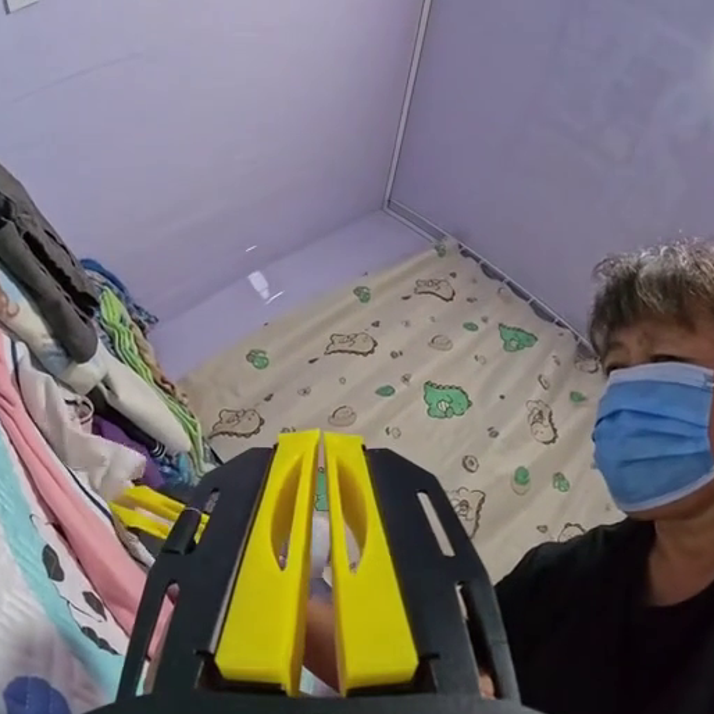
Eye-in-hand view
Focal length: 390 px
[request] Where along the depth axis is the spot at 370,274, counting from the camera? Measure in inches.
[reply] 100.7
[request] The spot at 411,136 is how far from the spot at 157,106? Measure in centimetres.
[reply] 176.1
